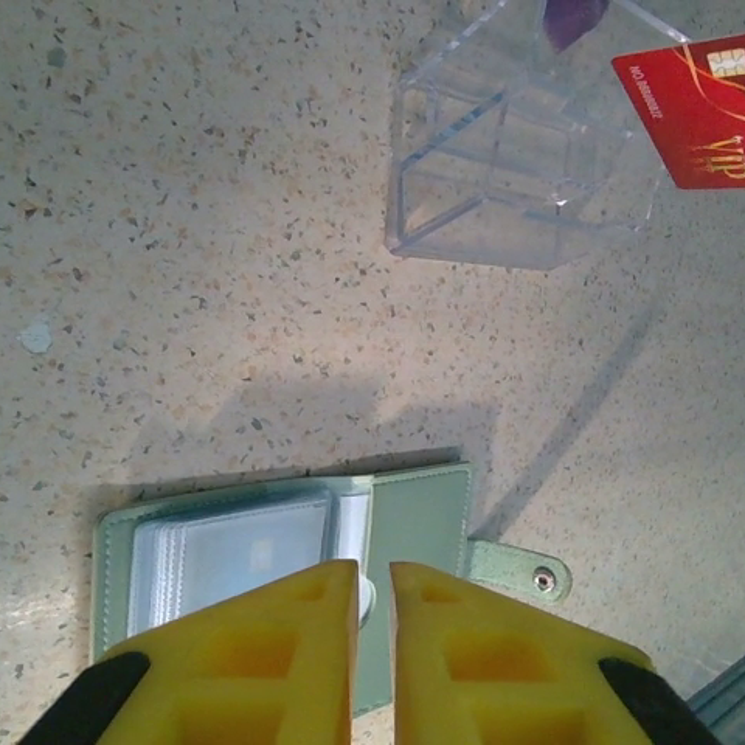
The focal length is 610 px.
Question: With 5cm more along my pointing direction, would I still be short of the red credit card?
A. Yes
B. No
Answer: A

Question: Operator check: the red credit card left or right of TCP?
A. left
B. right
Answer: B

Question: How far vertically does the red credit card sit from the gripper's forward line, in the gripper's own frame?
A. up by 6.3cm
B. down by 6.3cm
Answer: A

